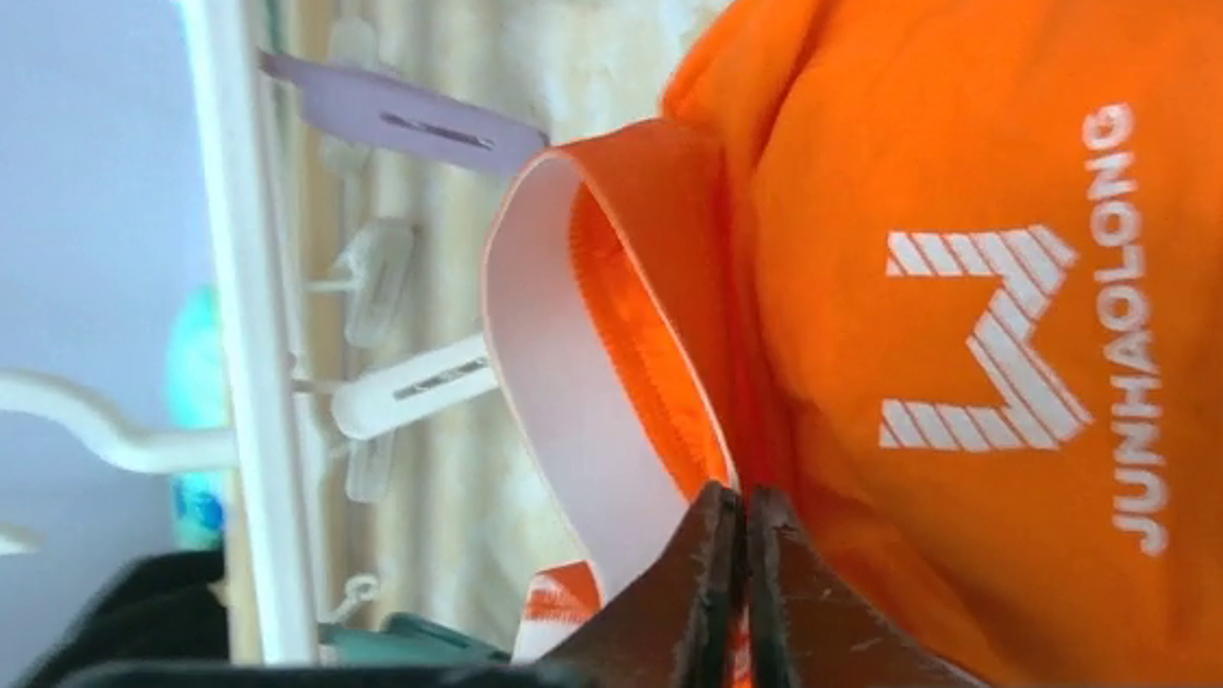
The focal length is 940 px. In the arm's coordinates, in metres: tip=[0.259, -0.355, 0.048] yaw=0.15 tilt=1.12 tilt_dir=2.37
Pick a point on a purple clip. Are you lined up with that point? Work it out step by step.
Purple clip: pixel (364, 107)
Where the gripper would land if lowered vertically: (831, 493)
Error right in the picture ~ -0.114 m
Error up in the picture ~ 0.078 m
Picture right, in the arm's axes = (cos(yaw), sin(yaw)) = (cos(0.15), sin(0.15)) = (0.989, 0.149)
Picture up, in the arm's axes = (-sin(yaw), cos(yaw)) = (-0.149, 0.989)
Move = error right * picture right + error up * picture up = -0.114 * (0.989, 0.149) + 0.078 * (-0.149, 0.989) = (-0.124, 0.060) m
Goal = tip + move = (0.259, -0.355) + (-0.124, 0.060) = (0.135, -0.295) m
Length of the move = sqrt((-0.124)**2 + 0.060**2) = 0.138 m
Lined up (within 0.02 m)? 0.138 >= 0.02, so no
